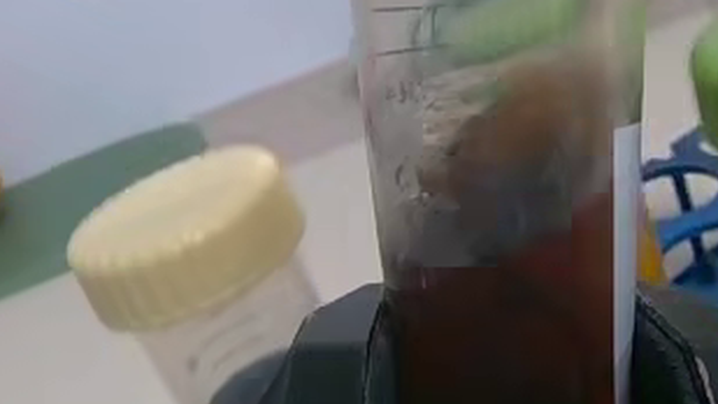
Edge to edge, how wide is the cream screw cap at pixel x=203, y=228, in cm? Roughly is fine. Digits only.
3
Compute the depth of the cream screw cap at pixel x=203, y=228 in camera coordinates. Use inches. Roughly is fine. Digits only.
5
